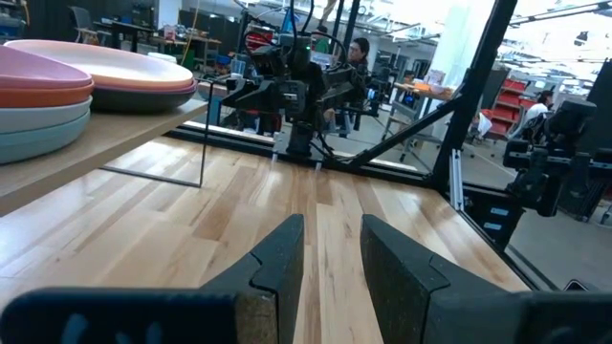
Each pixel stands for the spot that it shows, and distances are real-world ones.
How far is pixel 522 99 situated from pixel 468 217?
483.8 cm

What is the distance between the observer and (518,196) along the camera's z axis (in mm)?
752

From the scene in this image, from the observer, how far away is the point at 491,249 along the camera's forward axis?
0.533 m

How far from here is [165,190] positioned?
502 mm

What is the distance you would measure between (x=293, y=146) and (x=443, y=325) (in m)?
0.714

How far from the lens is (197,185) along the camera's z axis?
1.776 ft

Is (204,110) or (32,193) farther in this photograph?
(204,110)

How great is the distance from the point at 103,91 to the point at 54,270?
18.5 cm

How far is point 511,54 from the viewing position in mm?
4404

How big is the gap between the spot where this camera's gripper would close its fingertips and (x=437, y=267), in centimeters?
4.6

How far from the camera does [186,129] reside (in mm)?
762

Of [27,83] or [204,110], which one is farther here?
[204,110]

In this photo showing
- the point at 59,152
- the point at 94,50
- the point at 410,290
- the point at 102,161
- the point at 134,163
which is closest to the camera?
the point at 410,290

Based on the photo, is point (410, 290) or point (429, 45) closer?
point (410, 290)

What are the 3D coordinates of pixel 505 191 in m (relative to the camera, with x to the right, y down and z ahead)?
(0.516, 0.043, 0.804)

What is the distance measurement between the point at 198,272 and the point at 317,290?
0.448ft

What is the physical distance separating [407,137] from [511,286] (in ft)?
1.308

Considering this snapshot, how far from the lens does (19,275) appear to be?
29.2 centimetres

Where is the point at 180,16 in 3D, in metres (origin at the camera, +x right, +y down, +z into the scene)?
(-1.733, -2.146, 4.160)

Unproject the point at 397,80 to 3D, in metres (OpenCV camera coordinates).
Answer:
(1.257, -1.330, 4.356)

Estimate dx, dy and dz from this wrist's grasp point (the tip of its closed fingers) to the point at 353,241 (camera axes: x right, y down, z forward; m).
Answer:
(0.059, 0.082, 0.364)

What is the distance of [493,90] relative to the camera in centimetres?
428.2

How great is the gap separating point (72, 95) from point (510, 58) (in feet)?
17.924

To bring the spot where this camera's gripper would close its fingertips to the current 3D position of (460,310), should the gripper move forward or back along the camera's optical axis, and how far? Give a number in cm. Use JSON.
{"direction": "back", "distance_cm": 5.9}

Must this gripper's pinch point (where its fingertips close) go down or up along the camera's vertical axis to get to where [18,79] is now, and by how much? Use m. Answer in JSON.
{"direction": "up", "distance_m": 0.071}

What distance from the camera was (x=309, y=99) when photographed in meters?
0.697

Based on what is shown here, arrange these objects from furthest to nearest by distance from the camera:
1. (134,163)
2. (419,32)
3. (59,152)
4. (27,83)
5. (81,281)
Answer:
1. (419,32)
2. (134,163)
3. (81,281)
4. (59,152)
5. (27,83)
